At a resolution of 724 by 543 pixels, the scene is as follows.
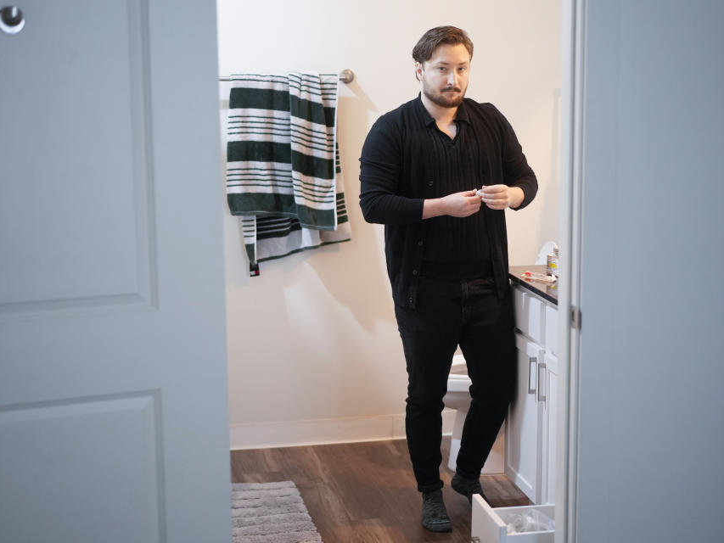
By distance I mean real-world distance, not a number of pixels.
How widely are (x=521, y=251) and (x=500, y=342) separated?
103 cm

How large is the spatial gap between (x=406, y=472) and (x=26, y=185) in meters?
2.11

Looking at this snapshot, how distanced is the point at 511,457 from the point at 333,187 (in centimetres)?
123

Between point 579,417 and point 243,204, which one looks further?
point 243,204

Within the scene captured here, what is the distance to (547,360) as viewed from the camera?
8.54 ft

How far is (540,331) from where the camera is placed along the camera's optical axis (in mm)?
2647

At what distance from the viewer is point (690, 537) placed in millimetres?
2000

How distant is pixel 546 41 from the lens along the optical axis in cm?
357

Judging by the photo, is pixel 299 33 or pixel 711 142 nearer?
pixel 711 142

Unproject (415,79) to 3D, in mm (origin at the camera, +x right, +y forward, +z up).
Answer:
(218, 3497, 785)

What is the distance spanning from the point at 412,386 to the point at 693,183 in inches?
46.1

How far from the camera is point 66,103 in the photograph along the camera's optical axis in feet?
4.98

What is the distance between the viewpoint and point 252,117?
330 centimetres

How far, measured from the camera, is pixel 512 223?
369 centimetres

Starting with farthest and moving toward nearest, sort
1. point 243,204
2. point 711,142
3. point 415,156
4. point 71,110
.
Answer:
1. point 243,204
2. point 415,156
3. point 711,142
4. point 71,110

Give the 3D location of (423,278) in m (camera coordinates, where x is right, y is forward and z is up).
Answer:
(0.19, 2.67, -0.02)

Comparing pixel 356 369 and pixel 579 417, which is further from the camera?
pixel 356 369

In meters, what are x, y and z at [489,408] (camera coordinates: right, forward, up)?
(0.42, 2.80, -0.45)

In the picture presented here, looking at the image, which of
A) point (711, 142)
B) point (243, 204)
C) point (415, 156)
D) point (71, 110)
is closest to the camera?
point (71, 110)

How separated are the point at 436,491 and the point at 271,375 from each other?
102 centimetres

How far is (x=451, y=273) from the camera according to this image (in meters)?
2.66

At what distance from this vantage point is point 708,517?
199 centimetres

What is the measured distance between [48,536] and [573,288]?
3.90 ft
